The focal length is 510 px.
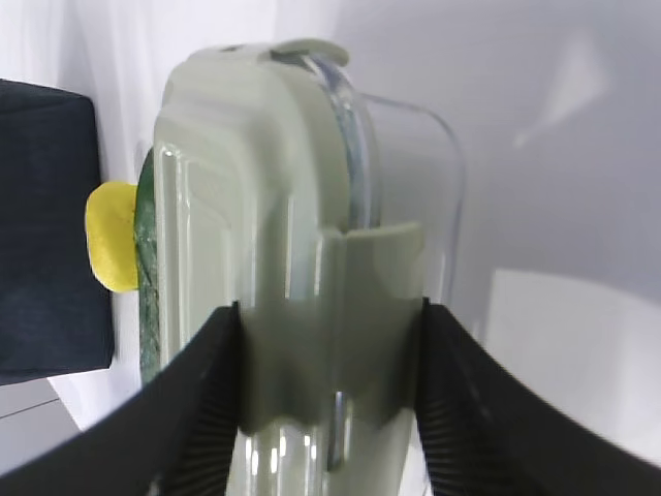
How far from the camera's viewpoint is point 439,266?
161 millimetres

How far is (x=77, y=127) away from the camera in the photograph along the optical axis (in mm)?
394

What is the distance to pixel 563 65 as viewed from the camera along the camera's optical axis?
122mm

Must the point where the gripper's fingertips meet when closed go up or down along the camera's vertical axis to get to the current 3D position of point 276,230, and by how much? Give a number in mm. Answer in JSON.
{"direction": "up", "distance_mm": 25}

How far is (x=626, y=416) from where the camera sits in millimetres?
125

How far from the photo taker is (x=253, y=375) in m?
0.108

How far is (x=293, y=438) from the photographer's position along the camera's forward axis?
0.347ft

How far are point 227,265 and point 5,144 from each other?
0.325 metres

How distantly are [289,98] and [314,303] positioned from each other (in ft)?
0.136

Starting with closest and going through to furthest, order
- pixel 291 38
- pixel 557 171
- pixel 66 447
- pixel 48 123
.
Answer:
pixel 66 447, pixel 557 171, pixel 291 38, pixel 48 123

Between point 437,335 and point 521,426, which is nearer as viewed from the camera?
point 521,426

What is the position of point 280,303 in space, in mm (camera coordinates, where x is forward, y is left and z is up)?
(101, 10, -15)

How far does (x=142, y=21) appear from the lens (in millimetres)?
306

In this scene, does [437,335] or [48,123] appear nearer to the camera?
[437,335]

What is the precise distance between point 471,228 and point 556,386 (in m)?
0.048

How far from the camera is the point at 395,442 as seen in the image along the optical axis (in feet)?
0.356

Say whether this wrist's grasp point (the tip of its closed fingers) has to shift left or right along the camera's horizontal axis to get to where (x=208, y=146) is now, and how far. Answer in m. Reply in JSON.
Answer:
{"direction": "left", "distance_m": 0.029}

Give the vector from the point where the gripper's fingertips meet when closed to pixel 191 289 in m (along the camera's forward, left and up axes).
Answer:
(0.023, 0.039, 0.008)

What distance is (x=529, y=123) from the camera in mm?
131

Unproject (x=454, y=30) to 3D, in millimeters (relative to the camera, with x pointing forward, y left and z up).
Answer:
(143, -34, 56)

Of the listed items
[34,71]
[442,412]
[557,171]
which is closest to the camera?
[442,412]

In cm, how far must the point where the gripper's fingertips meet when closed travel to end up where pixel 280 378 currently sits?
2.0

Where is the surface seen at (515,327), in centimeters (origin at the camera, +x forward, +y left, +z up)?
(14.4, -5.2, -2.8)

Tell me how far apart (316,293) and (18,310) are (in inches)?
14.65

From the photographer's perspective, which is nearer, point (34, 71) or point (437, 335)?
point (437, 335)

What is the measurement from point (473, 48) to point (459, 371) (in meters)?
0.093

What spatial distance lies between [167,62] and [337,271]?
0.239 meters
